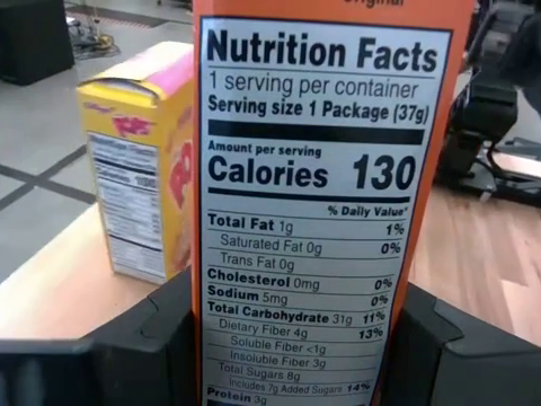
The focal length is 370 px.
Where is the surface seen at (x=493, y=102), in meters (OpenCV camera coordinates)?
(0.325, -0.147, 0.548)

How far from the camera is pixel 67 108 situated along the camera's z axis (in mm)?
2583

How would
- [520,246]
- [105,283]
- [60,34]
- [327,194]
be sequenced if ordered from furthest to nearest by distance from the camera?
[60,34] > [520,246] > [105,283] > [327,194]

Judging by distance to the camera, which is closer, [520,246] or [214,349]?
[214,349]

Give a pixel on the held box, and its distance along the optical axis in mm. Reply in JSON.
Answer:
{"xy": [308, 214], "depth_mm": 61}

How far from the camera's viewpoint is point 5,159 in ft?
6.56

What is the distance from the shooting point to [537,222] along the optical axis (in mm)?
589

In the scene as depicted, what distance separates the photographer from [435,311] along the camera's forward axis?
7.0cm

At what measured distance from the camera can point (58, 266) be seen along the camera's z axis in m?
0.22

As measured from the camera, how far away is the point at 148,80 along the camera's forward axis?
0.15 meters

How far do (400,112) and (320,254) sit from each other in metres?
0.03

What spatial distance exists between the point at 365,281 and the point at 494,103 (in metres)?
0.60

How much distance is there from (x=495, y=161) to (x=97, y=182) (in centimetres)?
75.2

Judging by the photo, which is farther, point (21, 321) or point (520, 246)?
point (520, 246)

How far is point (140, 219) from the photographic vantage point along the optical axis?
0.19 metres

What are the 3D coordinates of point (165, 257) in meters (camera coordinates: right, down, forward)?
(-0.060, 0.031, 0.204)

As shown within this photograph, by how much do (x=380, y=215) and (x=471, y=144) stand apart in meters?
0.63

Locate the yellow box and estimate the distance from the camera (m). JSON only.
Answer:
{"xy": [142, 169], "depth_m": 0.170}

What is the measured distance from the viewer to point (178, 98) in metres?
0.17
